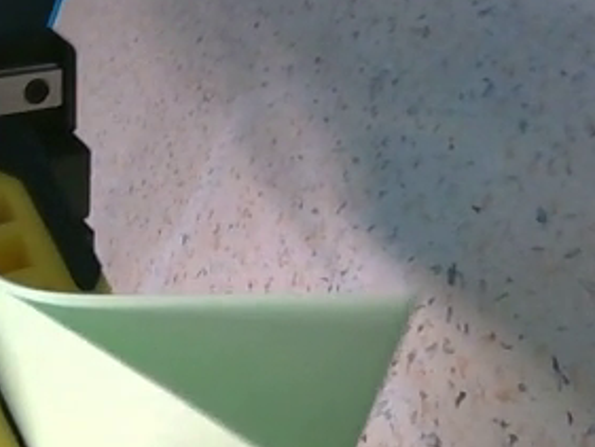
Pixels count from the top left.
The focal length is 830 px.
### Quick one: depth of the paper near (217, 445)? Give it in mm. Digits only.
74

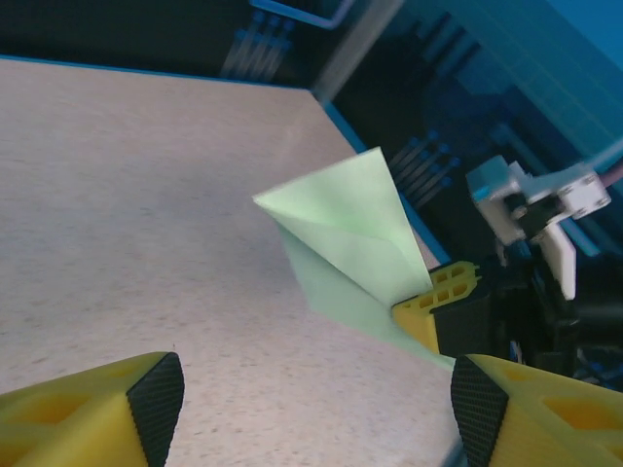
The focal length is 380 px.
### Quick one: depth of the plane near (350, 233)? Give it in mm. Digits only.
251

